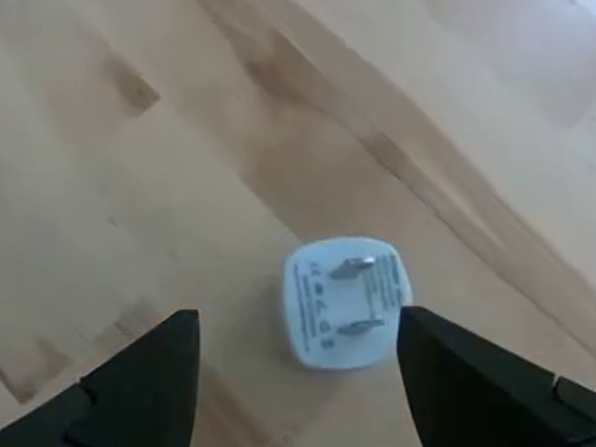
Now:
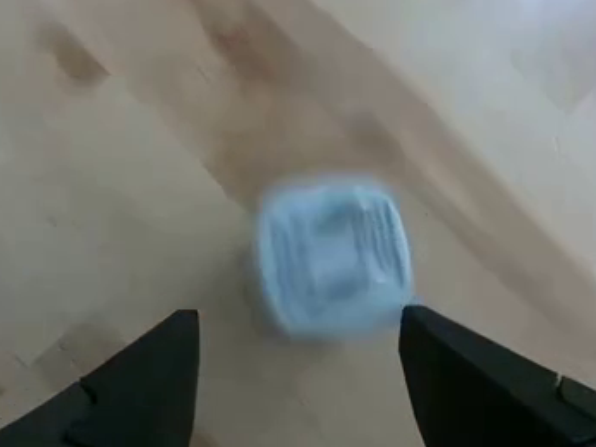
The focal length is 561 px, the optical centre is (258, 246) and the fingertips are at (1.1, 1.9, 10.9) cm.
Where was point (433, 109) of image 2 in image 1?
[439, 126]
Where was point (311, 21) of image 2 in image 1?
[332, 51]
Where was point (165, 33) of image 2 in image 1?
[205, 63]
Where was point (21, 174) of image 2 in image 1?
[86, 183]
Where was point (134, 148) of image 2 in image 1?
[180, 162]
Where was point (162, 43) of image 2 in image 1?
[203, 72]
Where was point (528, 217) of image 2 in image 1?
[525, 225]
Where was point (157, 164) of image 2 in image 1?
[199, 175]
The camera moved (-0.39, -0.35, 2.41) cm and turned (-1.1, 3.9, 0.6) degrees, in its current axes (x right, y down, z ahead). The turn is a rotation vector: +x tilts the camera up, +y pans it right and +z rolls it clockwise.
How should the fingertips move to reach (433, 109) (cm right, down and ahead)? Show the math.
Same point in image 1: (439, 126)
Lens distortion: small
With the camera's turn undone = (439, 126) rotated by (1.1, -3.9, -0.6) degrees = (397, 115)
Shift in x = 397 - 433 = -36 px
Pixels from centre = 397 - 258 = 139 px
Depth = (focal length × move right - pixels from centre × move ahead) / shift = (561 × (-0.39) - 139 × 2.41) / (-36) = (-218.79 - 334.99) / (-36) = -553.78 / (-36) = 15.4 cm
Right of the camera = (x - centre x) × depth / focal length = (433 - 258) × 15.4 / 561 = 4.8 cm
Down from the camera = (y - centre y) × depth / focal length = (109 - 246) × 15.4 / 561 = -3.8 cm
Offset = (right, down, depth) - fingertips = (4.8, -3.8, 15.4) - (1.1, 1.9, 10.9) = (3.7, -5.7, 4.5) cm
Would the fingertips close on that exact spot? no
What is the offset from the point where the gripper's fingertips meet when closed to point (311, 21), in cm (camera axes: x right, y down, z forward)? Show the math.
Same point in image 1: (332, 51)
Lens distortion: small
With the camera's turn undone = (332, 51) rotated by (1.1, -3.9, -0.6) degrees = (292, 40)
Shift in x = 292 - 311 = -19 px
Pixels from centre = 292 - 258 = 34 px
Depth = (focal length × move right - pixels from centre × move ahead) / shift = (561 × (-0.39) - 34 × 2.41) / (-19) = (-218.79 - 81.94) / (-19) = -300.73 / (-19) = 15.8 cm
Right of the camera = (x - centre x) × depth / focal length = (311 - 258) × 15.8 / 561 = 1.5 cm
Down from the camera = (y - centre y) × depth / focal length = (21 - 246) × 15.8 / 561 = -6.3 cm
Offset = (right, down, depth) - fingertips = (1.5, -6.3, 15.8) - (1.1, 1.9, 10.9) = (0.4, -8.2, 4.9) cm
Would the fingertips close on that exact spot? no
